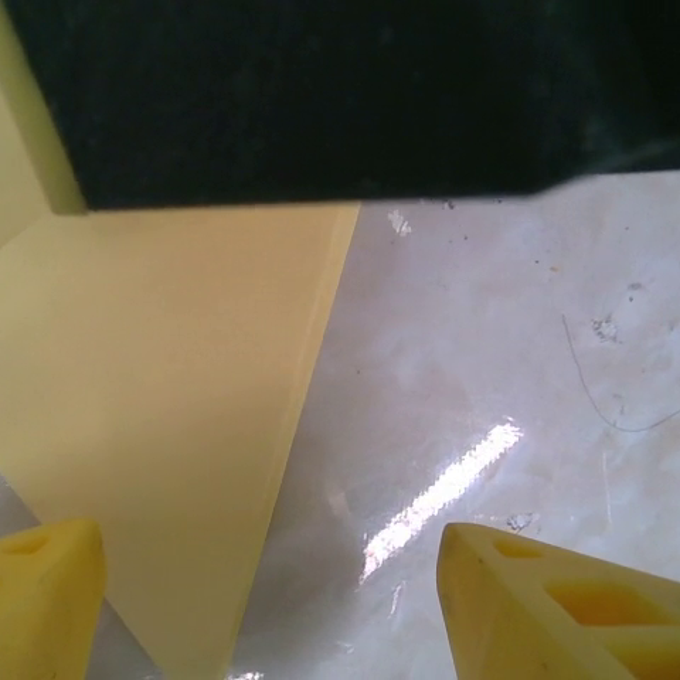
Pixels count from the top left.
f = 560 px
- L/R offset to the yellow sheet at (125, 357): left by 1.2 inches
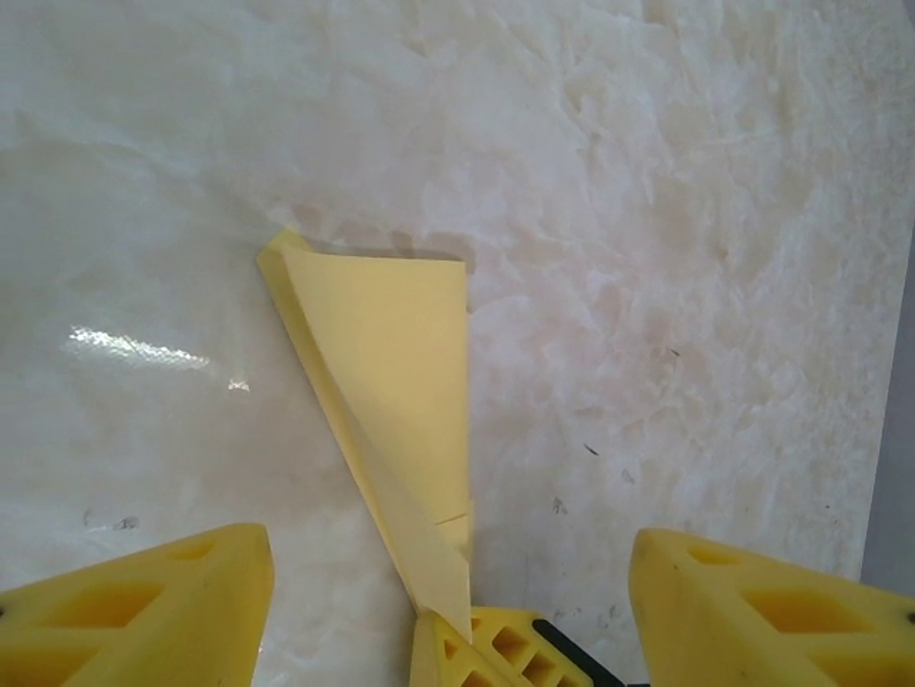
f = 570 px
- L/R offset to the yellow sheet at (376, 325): left by 1.0 inches
